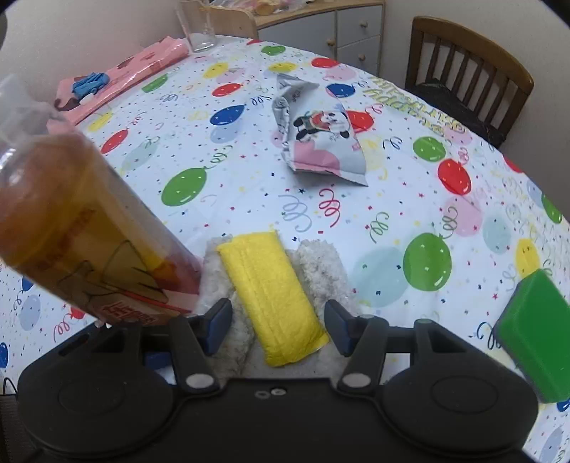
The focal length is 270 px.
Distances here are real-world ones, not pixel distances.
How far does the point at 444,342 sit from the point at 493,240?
164 mm

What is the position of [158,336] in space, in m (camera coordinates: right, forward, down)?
(-0.046, 0.090, 0.035)

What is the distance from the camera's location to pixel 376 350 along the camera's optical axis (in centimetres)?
7.7

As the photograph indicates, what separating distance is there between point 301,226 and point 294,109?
11.5cm

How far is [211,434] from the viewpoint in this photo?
43 mm

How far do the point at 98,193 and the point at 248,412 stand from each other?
8.4cm

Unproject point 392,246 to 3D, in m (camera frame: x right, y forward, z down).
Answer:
(0.084, 0.187, 0.003)

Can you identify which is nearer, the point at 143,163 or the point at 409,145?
the point at 409,145

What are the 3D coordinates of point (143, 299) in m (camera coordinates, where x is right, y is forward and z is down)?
(-0.065, 0.113, 0.027)

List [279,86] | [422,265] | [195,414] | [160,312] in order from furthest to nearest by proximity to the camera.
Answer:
[279,86] → [422,265] → [160,312] → [195,414]

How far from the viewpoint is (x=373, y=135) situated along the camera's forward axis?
0.24 m

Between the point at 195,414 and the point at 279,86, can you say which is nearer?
the point at 195,414

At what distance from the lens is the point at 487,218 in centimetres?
18.7

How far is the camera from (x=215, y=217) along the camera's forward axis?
8.51 inches

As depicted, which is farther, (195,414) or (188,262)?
(188,262)

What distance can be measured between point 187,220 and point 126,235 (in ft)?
0.42

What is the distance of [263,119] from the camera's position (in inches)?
10.67

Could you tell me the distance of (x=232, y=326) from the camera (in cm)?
14.6

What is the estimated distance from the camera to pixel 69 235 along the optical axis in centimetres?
6.9

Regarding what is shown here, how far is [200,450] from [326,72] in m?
0.40

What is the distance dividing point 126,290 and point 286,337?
8.7 cm

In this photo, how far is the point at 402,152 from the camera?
8.97 inches

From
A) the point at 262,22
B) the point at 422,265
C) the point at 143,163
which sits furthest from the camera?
the point at 262,22
